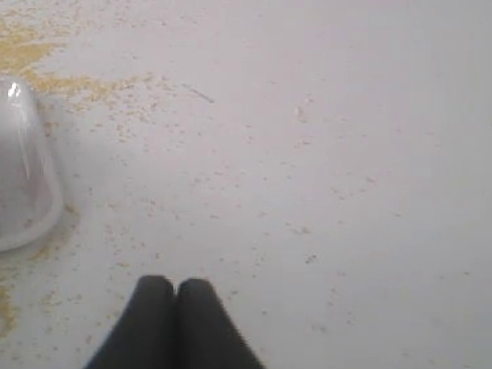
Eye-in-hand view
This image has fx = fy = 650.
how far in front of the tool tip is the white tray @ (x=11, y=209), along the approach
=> 253 millimetres
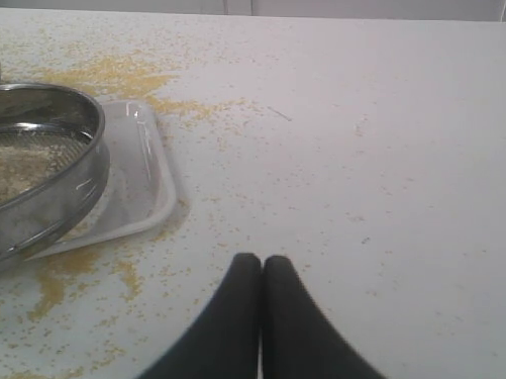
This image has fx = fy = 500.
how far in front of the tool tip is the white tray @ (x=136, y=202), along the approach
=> 253 millimetres
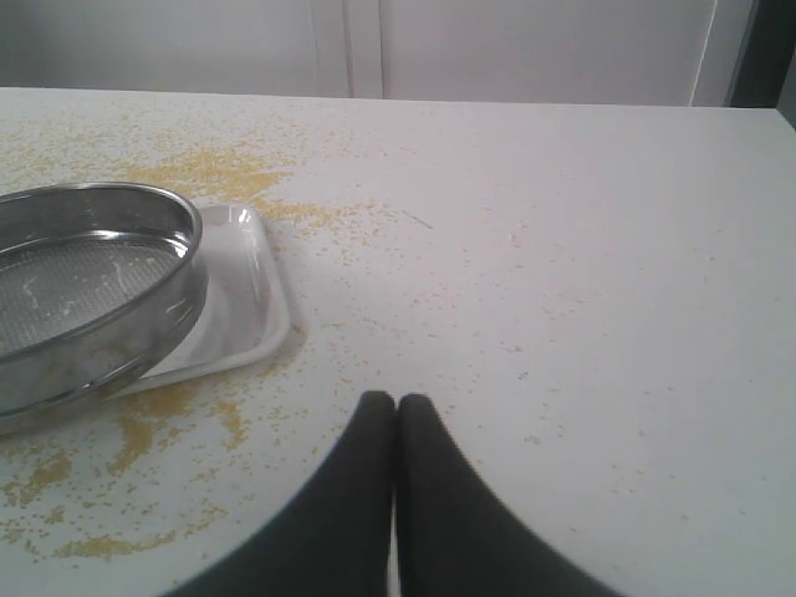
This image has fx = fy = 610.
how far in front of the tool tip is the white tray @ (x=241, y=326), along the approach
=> 255 millimetres
